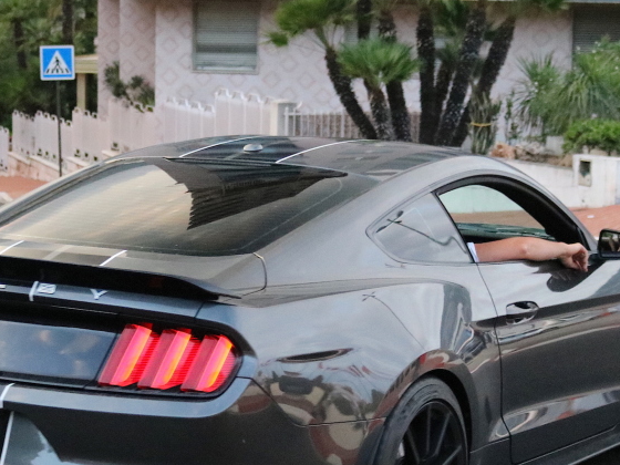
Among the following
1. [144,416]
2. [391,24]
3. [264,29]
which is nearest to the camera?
[144,416]

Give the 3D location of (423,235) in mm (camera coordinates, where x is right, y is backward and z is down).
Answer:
(397, -5355, 10)

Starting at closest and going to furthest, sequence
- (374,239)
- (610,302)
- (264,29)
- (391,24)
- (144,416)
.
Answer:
(144,416) → (374,239) → (610,302) → (391,24) → (264,29)

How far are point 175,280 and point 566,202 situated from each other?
1944cm

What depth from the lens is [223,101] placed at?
27710 mm

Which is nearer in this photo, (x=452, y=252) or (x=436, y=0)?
(x=452, y=252)

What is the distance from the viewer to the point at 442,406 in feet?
16.4

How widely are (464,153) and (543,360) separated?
89 cm

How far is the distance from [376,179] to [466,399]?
0.84m

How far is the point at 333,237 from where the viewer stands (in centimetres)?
491

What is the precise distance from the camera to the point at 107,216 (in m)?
5.22

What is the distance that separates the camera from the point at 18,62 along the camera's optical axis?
61.0 metres

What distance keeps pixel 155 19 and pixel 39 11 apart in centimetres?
2402

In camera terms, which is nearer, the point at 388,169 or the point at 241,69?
the point at 388,169

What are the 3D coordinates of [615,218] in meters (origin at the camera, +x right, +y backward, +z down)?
(4.09, -20.63, -0.18)

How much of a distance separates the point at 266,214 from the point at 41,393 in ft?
3.58

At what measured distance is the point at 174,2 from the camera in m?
36.9

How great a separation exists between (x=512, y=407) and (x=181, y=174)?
4.86 feet

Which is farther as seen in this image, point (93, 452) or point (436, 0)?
point (436, 0)

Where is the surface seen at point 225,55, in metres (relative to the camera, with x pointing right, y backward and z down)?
(-2.06, -36.92, -4.28)

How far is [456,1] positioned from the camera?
86.8 ft

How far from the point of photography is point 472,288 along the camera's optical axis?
535 centimetres

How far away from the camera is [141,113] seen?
1300 inches
